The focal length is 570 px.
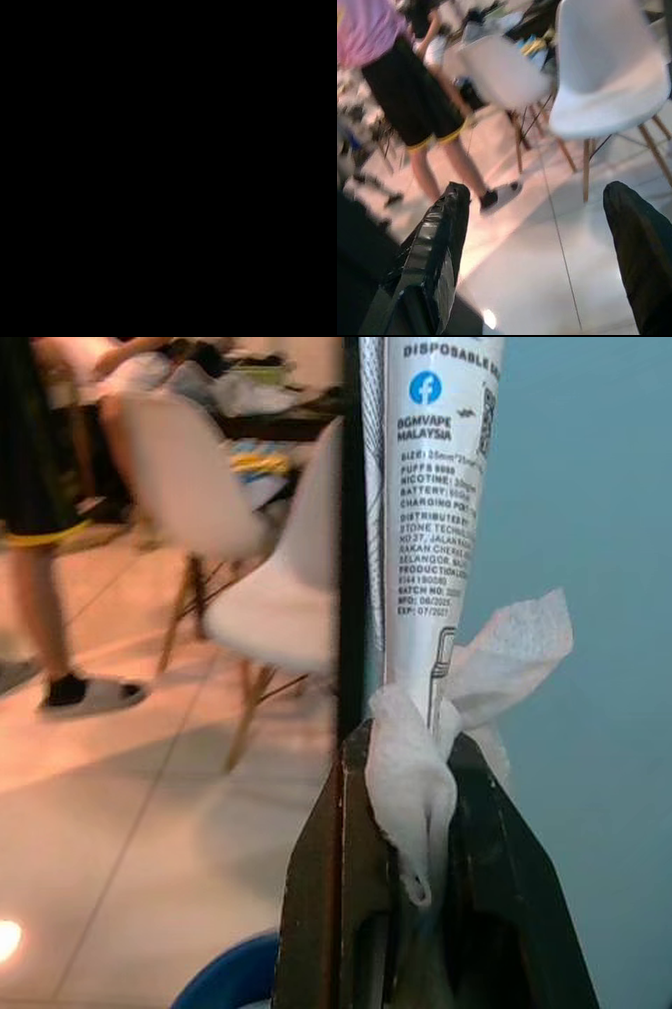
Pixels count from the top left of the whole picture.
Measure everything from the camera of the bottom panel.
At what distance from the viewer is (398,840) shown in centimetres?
7.2

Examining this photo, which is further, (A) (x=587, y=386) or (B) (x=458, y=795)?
(A) (x=587, y=386)

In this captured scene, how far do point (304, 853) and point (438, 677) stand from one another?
0.105 feet

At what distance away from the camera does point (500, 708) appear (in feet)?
0.31

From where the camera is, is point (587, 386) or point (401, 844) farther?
point (587, 386)

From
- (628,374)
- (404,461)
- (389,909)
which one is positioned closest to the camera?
(389,909)

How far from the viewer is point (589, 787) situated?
528 millimetres

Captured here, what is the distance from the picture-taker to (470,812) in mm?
75

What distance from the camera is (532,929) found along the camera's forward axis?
6.3cm

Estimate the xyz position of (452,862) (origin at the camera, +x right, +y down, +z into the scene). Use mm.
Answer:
(15, 24, 72)

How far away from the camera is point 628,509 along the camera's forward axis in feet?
1.27

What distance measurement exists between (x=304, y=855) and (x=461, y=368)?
7.6 centimetres

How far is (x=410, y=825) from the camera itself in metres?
0.07

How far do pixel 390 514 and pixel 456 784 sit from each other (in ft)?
0.14

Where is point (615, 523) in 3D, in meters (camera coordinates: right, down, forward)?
(0.196, -0.105, 0.392)

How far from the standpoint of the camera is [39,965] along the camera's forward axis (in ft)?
2.98

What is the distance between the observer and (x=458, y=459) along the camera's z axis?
88 mm

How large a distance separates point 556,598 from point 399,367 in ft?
0.16

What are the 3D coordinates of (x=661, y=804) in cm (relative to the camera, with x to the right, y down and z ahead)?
(30.9, 12.4, 53.4)

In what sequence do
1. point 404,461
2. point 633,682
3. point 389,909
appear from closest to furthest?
point 389,909, point 404,461, point 633,682

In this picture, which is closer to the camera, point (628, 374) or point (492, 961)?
point (492, 961)

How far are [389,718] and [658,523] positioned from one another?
15.63 inches

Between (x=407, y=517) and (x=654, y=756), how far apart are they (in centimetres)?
50.7
